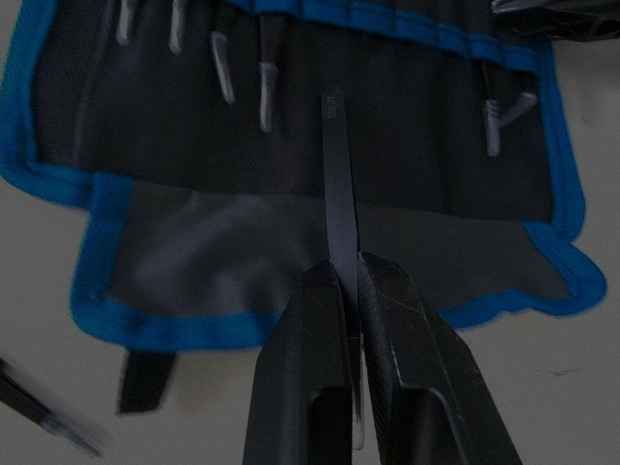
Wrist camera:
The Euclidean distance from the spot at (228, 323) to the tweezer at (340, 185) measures 5 cm.
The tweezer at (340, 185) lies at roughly 11 cm from the camera.
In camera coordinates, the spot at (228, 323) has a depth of 11 cm.
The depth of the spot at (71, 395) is 11 cm.
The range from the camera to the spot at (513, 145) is 16 cm.
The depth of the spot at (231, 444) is 11 cm.
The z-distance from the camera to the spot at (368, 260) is 9 cm.
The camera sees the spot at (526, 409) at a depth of 14 cm.
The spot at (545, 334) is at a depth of 15 cm.
